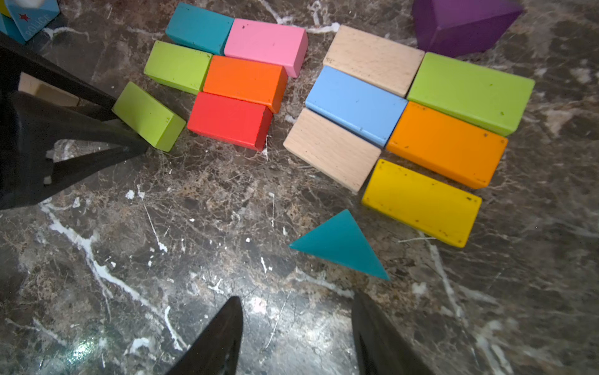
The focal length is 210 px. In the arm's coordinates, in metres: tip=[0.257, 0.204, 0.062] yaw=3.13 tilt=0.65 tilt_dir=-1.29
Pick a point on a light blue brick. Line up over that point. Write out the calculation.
Light blue brick: at (356, 103)
Spot straight below the gripper: (315, 276)
Offset right in the image ≈ 0.030 m
Offset up in the image ≈ 0.106 m
Image right, in the arm's axes = (cos(yaw), sin(yaw)) = (cos(3.13), sin(3.13)) = (-1.000, 0.012)
Image up, in the arm's axes = (-sin(yaw), cos(yaw)) = (-0.012, -1.000)
Move = offset right · image right + offset up · image up = 0.030 · (-1.000, 0.012) + 0.106 · (-0.012, -1.000) = (-0.031, -0.106) m
New position = tip + move = (0.257, 0.204) + (-0.031, -0.106) = (0.226, 0.098) m
Distance to move = √((-0.031)² + (-0.106)²) = 0.110 m
Lined up already (within 0.02 m)? 0.110 ≥ 0.02, so no
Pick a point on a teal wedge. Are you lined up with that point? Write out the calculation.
Teal wedge: at (340, 247)
Spot straight below the gripper: (315, 276)
Offset right in the image ≈ 0.018 m
Offset up in the image ≈ 0.022 m
Image right, in the arm's axes = (cos(yaw), sin(yaw)) = (cos(3.13), sin(3.13)) = (-1.000, 0.012)
Image up, in the arm's axes = (-sin(yaw), cos(yaw)) = (-0.012, -1.000)
Move = offset right · image right + offset up · image up = 0.018 · (-1.000, 0.012) + 0.022 · (-0.012, -1.000) = (-0.018, -0.022) m
New position = tip + move = (0.257, 0.204) + (-0.018, -0.022) = (0.239, 0.182) m
Distance to move = √((-0.018)² + (-0.022)²) = 0.028 m
Lined up (within 0.02 m)? 0.028 ≥ 0.02, so no
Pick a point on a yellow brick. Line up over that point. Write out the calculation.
Yellow brick: at (421, 200)
Spot straight below the gripper: (315, 276)
Offset right in the image ≈ 0.065 m
Offset up in the image ≈ 0.047 m
Image right, in the arm's axes = (cos(yaw), sin(yaw)) = (cos(3.13), sin(3.13)) = (-1.000, 0.012)
Image up, in the arm's axes = (-sin(yaw), cos(yaw)) = (-0.012, -1.000)
Move = offset right · image right + offset up · image up = 0.065 · (-1.000, 0.012) + 0.047 · (-0.012, -1.000) = (-0.066, -0.046) m
New position = tip + move = (0.257, 0.204) + (-0.066, -0.046) = (0.191, 0.158) m
Distance to move = √((-0.066)² + (-0.046)²) = 0.080 m
Lined up already (within 0.02 m)? 0.080 ≥ 0.02, so no
